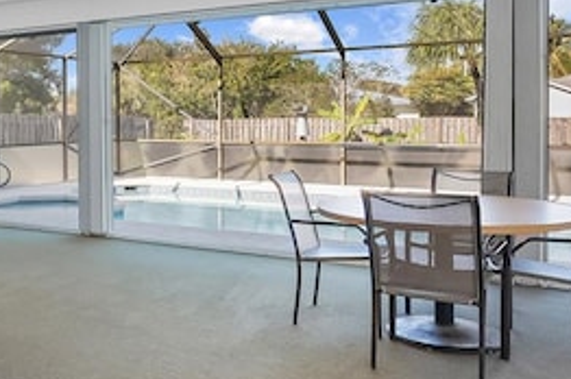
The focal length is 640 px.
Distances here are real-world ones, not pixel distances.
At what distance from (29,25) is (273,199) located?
125 inches

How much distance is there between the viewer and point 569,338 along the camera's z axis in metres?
3.75

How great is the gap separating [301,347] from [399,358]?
460mm

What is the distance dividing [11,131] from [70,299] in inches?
196

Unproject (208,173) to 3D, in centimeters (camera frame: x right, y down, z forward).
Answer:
(-93, -20, 739)

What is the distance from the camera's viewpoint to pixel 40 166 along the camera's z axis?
8.30 meters

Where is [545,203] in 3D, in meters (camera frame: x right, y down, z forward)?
(1.33, 0.05, 3.74)

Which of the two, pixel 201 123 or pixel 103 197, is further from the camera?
pixel 201 123

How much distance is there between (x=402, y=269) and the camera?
3.13m

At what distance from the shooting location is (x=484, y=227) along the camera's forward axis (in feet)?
9.95

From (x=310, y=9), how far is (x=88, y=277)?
109 inches

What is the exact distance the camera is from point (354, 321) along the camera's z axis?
3.84m

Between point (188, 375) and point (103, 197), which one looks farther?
point (103, 197)

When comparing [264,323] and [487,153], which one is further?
[487,153]

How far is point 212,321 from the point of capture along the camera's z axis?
374 centimetres

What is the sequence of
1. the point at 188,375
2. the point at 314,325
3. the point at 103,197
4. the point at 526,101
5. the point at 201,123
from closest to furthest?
the point at 188,375 → the point at 314,325 → the point at 526,101 → the point at 103,197 → the point at 201,123

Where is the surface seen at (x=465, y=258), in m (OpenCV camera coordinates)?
(0.74, 0.28, 3.01)

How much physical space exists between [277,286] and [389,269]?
1523 mm

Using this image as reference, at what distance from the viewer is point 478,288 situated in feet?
9.90

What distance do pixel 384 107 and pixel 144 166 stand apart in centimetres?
266

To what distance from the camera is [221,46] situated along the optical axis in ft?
22.0

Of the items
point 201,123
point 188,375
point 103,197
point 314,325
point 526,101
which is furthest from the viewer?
point 201,123

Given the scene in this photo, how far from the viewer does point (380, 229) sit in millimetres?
3090
